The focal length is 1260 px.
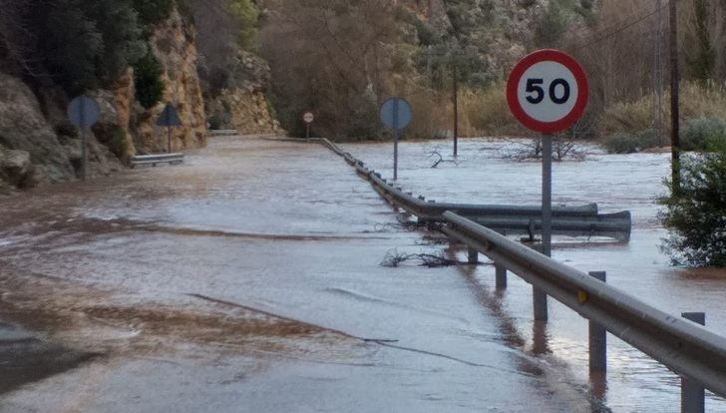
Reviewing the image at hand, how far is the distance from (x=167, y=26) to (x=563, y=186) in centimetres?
3283

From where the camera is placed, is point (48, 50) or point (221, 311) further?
point (48, 50)

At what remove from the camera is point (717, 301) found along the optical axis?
11539mm

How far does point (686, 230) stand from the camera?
14.6m

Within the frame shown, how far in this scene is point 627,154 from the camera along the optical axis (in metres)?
52.3

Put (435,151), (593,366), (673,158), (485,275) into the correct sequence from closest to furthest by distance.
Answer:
(593,366) → (485,275) → (673,158) → (435,151)

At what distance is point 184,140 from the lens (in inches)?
2506

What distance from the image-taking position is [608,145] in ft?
188

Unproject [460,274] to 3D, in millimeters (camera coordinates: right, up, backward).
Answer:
(1035, -727, -13422)

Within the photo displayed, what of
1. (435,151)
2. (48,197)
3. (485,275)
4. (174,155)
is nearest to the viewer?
(485,275)

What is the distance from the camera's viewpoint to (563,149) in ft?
160

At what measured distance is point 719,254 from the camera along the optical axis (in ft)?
47.6

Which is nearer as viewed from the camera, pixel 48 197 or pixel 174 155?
pixel 48 197

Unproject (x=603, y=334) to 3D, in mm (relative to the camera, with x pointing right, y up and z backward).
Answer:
(1542, -821, -8070)

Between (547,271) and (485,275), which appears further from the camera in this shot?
(485,275)

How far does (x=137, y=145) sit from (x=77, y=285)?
3704cm

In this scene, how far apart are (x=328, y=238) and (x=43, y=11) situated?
18745mm

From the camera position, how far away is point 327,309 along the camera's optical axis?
1101 cm

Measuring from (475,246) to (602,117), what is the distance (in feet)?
181

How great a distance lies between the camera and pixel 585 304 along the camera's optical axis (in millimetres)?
8070

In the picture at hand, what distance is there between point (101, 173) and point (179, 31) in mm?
28247

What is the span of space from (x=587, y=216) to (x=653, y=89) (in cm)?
4408

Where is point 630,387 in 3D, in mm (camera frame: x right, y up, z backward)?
(1656, -1119, -7793)
